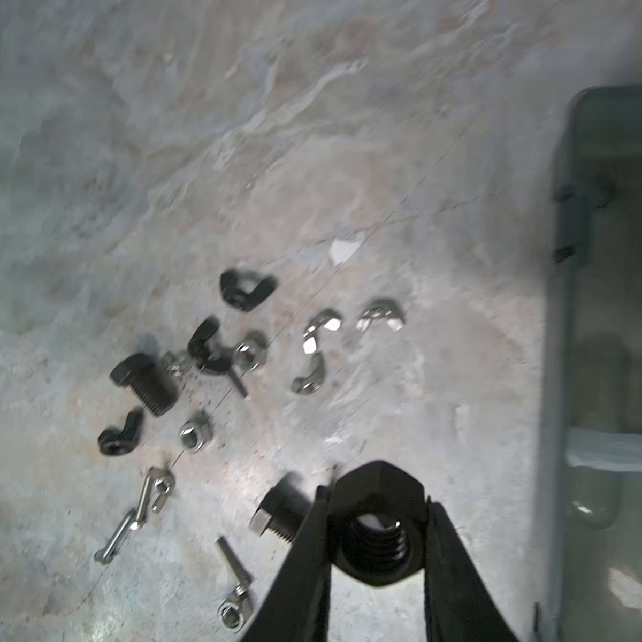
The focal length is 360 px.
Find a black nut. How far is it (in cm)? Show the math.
Pixel: (379, 506)
Edges: (328, 523), (426, 523)
Span in the image = 426 - 328 = 98 px
Physical span: about 2.3 cm
Depth = focal length * physical span / span in the image = 360 * 2.3 / 98 = 8.4 cm
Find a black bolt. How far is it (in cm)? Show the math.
Pixel: (137, 373)
Edges: (122, 361), (173, 404)
Span in the image = sqrt((173 - 122)^2 + (404 - 361)^2) = 67 px
Physical span: about 4.2 cm
Depth = focal length * physical span / span in the image = 360 * 4.2 / 67 = 22.6 cm
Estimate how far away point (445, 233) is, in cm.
21.5
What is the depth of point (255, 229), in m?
0.24
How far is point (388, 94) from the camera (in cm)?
22.3
